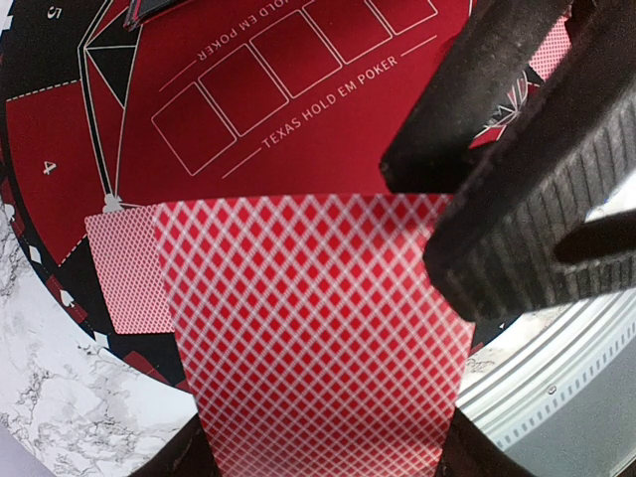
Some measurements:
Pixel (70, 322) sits 20.8 centimetres from the camera.
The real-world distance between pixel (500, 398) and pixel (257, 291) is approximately 29.4 centimetres.
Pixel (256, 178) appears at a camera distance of 19.0 centimetres.
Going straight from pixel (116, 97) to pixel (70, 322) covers 17.3 centimetres.
